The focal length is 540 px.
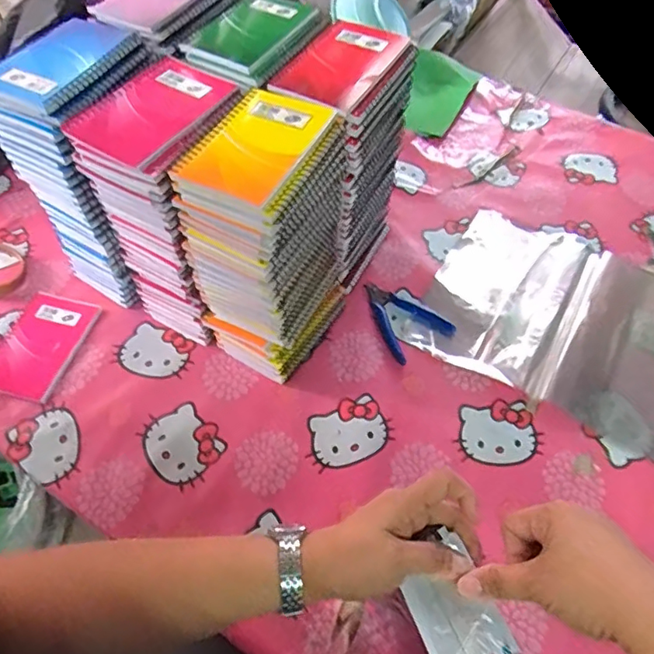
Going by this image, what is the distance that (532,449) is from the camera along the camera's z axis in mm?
566

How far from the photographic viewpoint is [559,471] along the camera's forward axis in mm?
550

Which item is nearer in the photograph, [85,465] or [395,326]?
[85,465]

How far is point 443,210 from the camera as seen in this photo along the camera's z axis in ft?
2.48

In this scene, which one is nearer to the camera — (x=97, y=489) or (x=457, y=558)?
(x=457, y=558)

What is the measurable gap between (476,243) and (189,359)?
398 millimetres

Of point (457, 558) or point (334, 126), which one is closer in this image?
point (457, 558)

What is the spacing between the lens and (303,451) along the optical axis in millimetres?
560

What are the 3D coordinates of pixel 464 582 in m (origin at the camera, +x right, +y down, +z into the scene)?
(0.093, 0.172, 0.365)

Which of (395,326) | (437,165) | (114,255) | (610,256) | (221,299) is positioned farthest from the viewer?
(437,165)

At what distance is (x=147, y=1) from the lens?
0.58m

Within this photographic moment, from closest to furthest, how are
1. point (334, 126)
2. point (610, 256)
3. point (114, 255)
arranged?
1. point (334, 126)
2. point (114, 255)
3. point (610, 256)

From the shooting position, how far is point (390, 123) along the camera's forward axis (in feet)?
1.80

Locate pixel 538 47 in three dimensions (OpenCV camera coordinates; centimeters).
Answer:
(59.7, -78.8, 152.9)

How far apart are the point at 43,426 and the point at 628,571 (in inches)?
21.09

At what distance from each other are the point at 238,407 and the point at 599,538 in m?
0.37

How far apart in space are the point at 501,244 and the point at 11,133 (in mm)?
569

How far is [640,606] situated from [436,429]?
0.29 meters

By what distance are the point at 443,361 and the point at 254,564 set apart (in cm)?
34.6

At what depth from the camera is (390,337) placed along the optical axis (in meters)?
0.64

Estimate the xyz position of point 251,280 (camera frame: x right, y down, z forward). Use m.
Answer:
(-0.065, -0.040, 0.463)

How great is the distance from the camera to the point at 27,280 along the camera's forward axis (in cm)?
66.7

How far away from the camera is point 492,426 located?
581 millimetres
